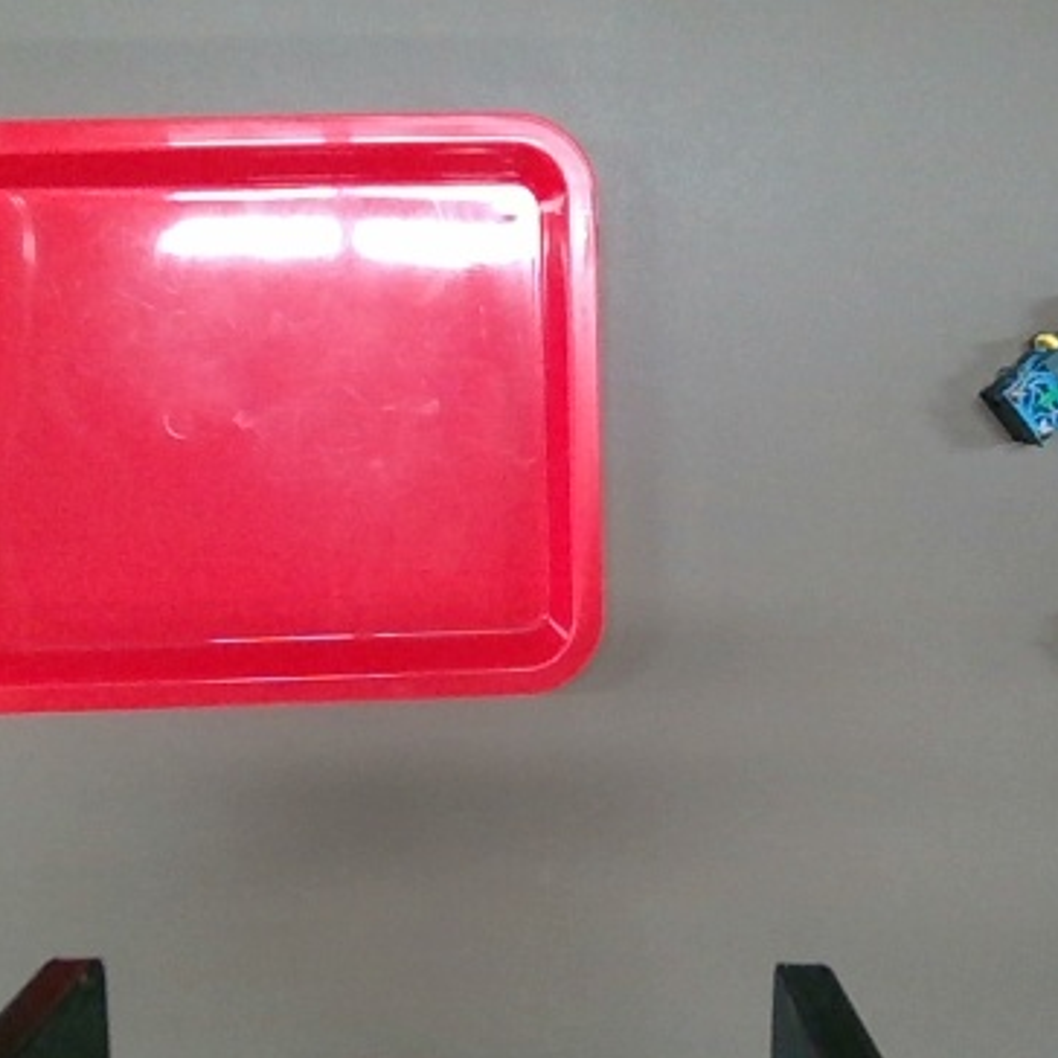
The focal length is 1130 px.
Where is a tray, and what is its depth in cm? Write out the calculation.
Pixel: (225, 396)
Endpoints: (213, 119), (226, 700)
Size in the image = √((226 − 213)² + (700 − 119)²) = 581 px
Actual size ≈ 26.8 cm
Depth = focal length × actual size / size in the image = 1130 × 26.8 / 581 = 52.1 cm
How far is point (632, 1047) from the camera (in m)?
0.61
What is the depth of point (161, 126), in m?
0.50
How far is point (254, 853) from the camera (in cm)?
58.5
